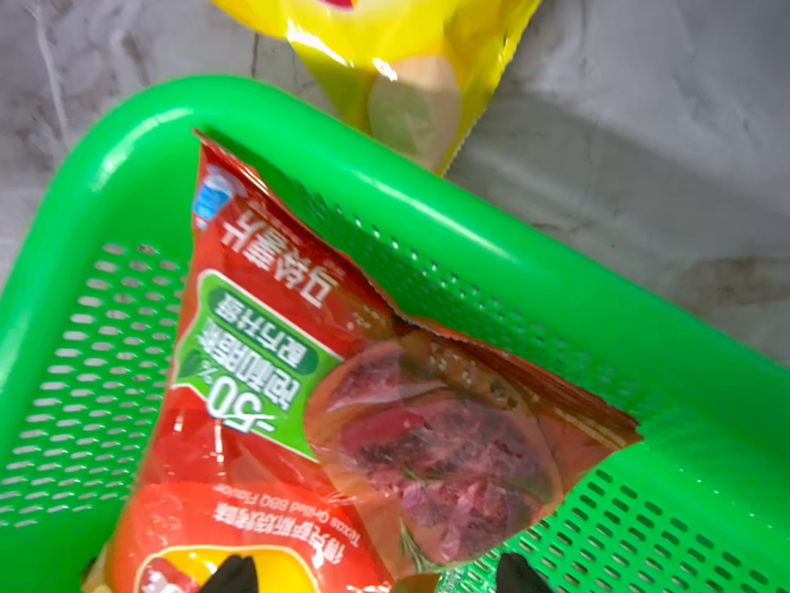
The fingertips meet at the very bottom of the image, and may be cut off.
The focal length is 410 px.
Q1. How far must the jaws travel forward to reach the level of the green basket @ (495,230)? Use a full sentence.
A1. Looking down the gripper's axis, the fingertips are behind the green basket @ (495,230) by 1.8in.

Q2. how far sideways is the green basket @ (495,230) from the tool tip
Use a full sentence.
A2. The sideways correction needed to align the end effector with the green basket @ (495,230) is 1.2in to the right.

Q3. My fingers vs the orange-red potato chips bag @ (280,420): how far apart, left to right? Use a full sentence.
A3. In the left-right direction, the orange-red potato chips bag @ (280,420) is displaced from the claw by 1.2in to the left.

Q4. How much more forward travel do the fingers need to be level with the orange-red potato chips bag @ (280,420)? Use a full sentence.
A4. Projected onto the approach axis, the distance from the fingertips to the orange-red potato chips bag @ (280,420) comes to 1.7in.

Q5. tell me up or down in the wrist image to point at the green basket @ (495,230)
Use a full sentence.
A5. As shown by the wrist cam, the gripper reaches the green basket @ (495,230) in aim by moving up.

